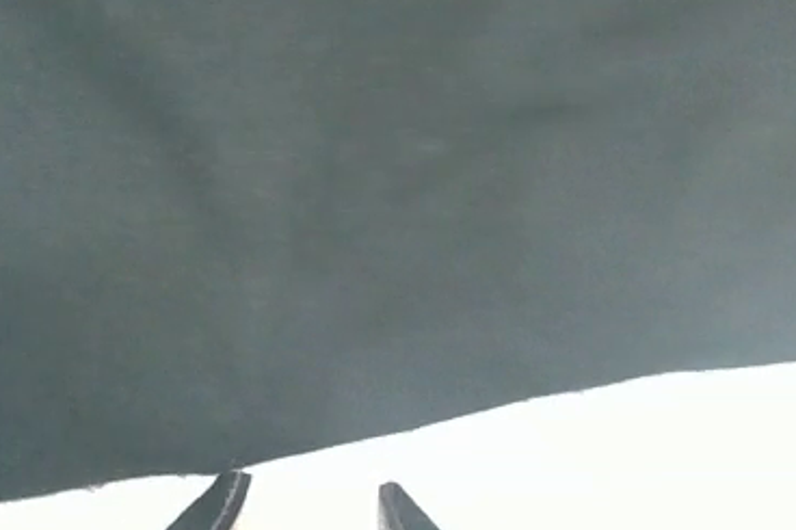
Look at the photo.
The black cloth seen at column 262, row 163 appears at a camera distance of 144 millimeters.
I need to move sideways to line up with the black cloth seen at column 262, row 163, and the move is 8 millimeters to the left.
